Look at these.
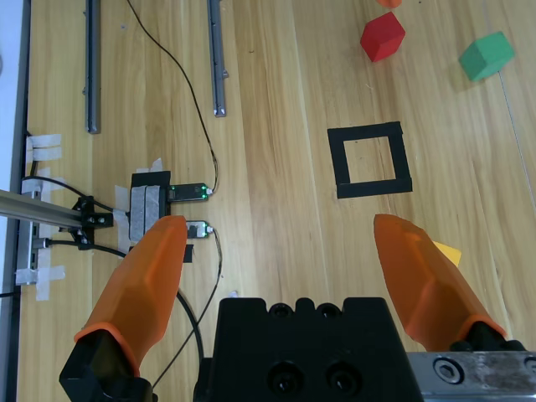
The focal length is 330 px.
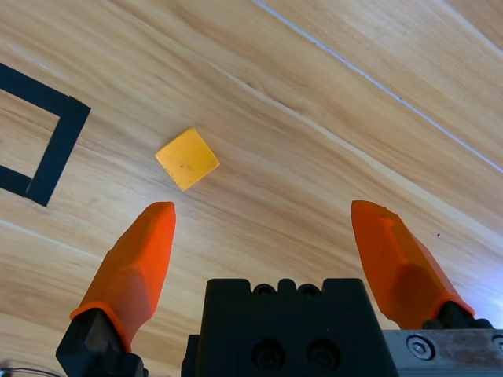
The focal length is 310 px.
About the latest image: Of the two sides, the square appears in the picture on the left.
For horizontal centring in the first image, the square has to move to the left.
